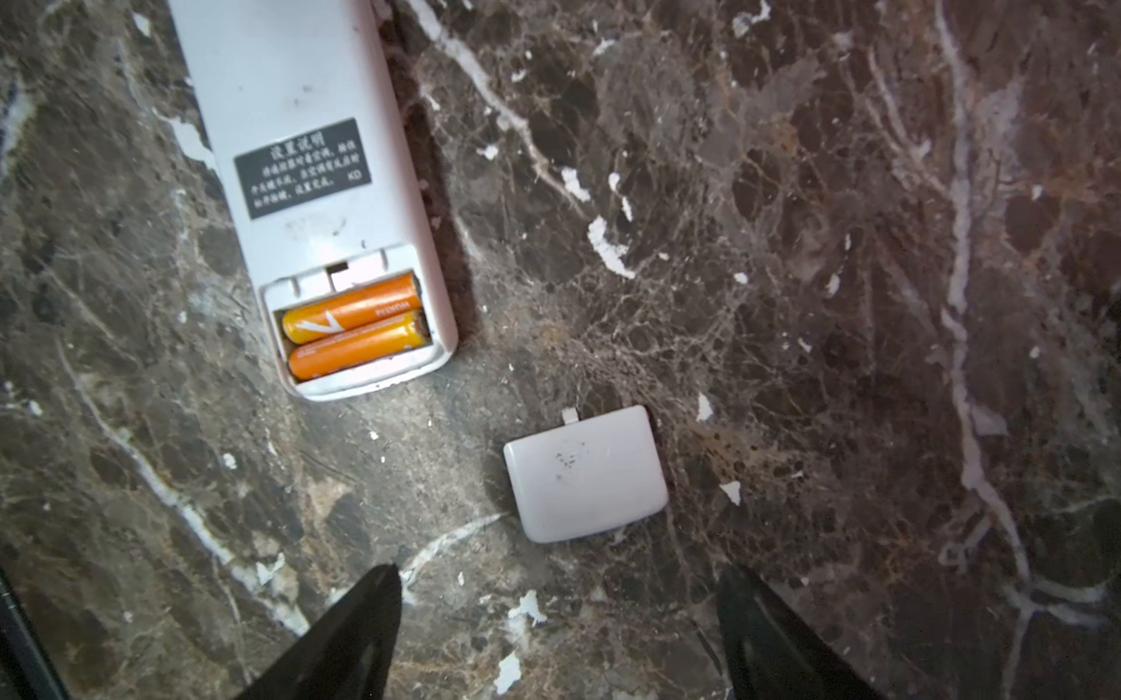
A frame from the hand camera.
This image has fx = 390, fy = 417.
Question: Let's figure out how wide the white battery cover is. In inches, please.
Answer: Approximately 1.9 inches.

